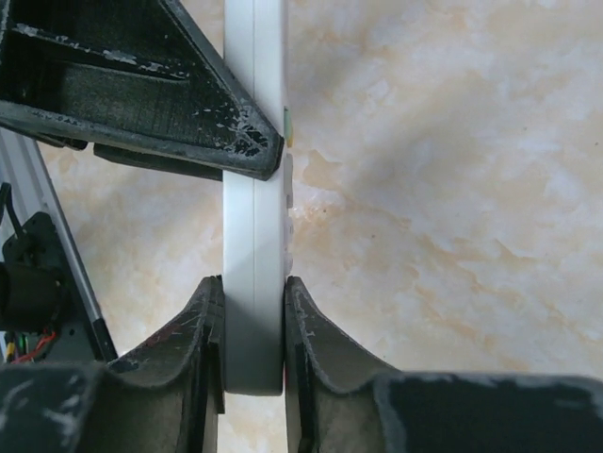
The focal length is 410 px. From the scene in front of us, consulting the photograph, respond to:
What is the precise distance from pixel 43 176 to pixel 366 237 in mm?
380

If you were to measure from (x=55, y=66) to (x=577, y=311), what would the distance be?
0.291 m

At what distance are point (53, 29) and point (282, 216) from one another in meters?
0.085

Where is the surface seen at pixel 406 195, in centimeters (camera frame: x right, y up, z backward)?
(7.6, 2.2, -30.5)

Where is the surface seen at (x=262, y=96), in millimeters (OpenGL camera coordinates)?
(-12, 39, -123)

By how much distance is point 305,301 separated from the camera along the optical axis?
0.116 m

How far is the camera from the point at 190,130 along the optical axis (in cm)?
11.5

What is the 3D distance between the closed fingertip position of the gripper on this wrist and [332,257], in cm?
16.8

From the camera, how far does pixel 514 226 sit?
27.6 cm

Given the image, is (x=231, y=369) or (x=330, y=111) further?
(x=330, y=111)

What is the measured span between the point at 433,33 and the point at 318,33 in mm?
98

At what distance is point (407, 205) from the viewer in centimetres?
30.2

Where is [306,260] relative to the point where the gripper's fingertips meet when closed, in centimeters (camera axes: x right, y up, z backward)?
(2.0, -0.5, -17.0)

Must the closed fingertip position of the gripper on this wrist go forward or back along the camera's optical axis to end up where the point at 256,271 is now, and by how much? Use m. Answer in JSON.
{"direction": "back", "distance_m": 0.022}

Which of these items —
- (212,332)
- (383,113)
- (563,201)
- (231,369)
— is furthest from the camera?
(383,113)

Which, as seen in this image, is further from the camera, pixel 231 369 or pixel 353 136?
pixel 353 136

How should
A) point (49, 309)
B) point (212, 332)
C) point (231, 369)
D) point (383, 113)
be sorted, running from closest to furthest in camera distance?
1. point (212, 332)
2. point (231, 369)
3. point (383, 113)
4. point (49, 309)

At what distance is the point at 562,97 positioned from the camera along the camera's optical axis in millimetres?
287

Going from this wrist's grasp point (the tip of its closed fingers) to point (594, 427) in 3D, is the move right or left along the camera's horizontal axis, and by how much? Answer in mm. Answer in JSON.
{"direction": "right", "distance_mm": 39}

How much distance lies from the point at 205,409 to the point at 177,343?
16 millimetres

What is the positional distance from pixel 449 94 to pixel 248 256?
0.818 ft

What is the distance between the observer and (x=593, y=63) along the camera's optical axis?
0.285m

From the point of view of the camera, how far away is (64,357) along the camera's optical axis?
14.17 inches

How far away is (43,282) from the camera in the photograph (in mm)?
361

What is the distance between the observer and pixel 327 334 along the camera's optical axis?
93mm

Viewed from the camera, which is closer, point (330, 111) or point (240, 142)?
point (240, 142)

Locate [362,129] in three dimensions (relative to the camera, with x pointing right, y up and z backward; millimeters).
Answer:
(47, 76, -328)
